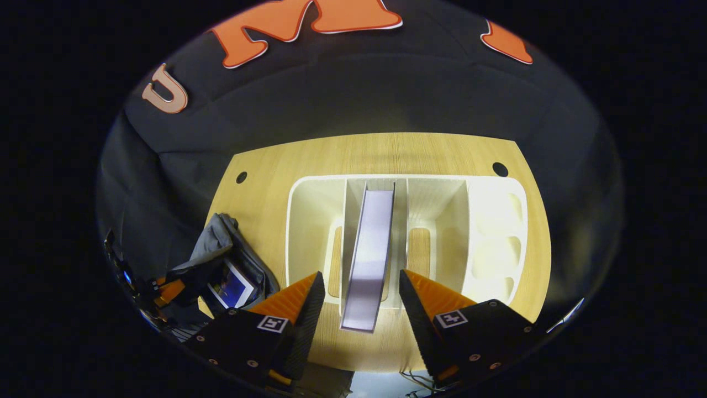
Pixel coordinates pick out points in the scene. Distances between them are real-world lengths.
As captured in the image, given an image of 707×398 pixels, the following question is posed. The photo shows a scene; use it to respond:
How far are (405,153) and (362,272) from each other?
0.401 m

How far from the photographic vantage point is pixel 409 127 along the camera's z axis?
0.438m

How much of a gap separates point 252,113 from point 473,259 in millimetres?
618

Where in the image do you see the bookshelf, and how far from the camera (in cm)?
(497,232), 18.0 cm

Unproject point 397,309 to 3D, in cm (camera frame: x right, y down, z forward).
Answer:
(9.0, 24.7, 29.9)

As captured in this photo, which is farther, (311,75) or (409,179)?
(311,75)

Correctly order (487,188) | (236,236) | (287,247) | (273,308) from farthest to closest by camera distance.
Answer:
1. (236,236)
2. (287,247)
3. (487,188)
4. (273,308)

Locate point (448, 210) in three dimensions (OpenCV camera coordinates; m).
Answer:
(0.159, 0.012, 0.270)

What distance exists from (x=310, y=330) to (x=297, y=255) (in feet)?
0.644

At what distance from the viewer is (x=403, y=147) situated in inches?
18.18

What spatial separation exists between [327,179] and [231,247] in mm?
371

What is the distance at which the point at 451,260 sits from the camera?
0.243 m

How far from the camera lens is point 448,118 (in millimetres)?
364

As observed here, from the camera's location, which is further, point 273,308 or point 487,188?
point 487,188

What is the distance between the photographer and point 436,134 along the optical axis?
1.461ft

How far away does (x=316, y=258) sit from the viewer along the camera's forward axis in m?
0.336

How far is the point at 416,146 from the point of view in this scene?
1.485 ft

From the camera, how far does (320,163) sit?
0.507 meters
